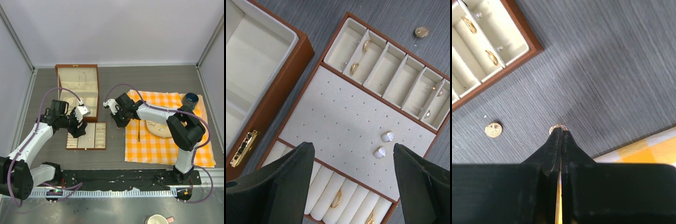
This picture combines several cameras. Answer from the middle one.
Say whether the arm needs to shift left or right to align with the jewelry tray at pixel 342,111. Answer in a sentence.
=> Relative to my fingers, the jewelry tray at pixel 342,111 is on my left.
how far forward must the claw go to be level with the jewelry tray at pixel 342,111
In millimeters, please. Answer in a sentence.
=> Ignoring sideways offset, the jewelry tray at pixel 342,111 is ahead of the fingertips along the tool axis by 63 mm.
